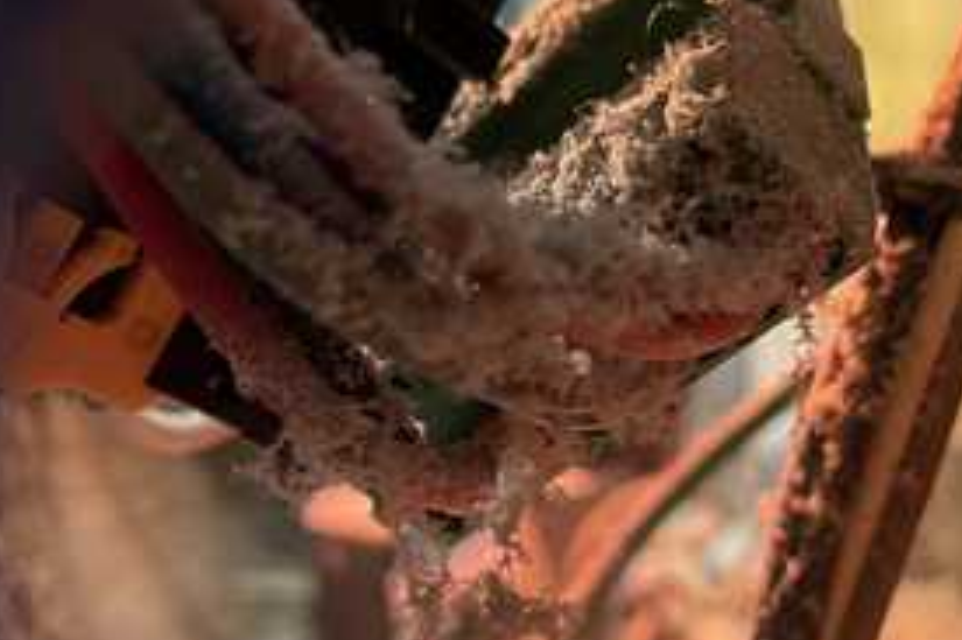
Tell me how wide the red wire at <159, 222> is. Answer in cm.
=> 0.3 cm
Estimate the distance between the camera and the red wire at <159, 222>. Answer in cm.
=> 8.6 cm
